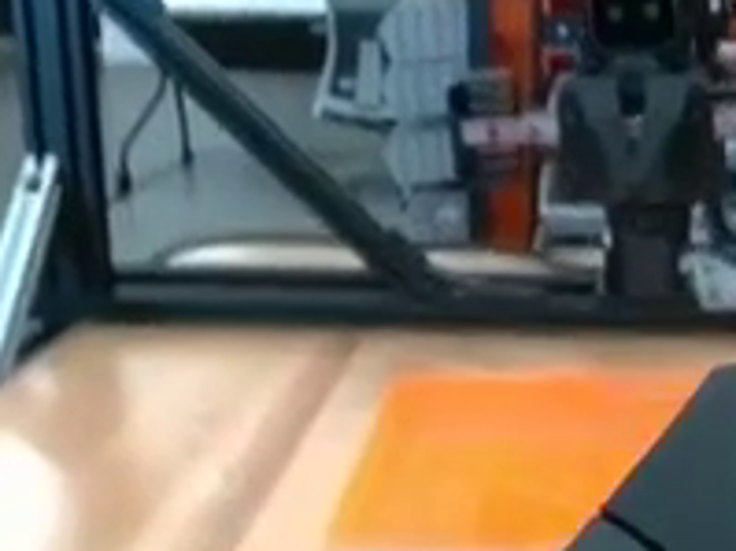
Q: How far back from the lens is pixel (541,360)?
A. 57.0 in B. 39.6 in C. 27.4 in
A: C. 27.4 in
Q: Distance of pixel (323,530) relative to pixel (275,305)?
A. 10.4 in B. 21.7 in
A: A. 10.4 in
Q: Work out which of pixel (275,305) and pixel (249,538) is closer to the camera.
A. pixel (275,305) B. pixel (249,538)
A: B. pixel (249,538)
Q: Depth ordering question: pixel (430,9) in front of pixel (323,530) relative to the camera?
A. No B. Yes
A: A. No
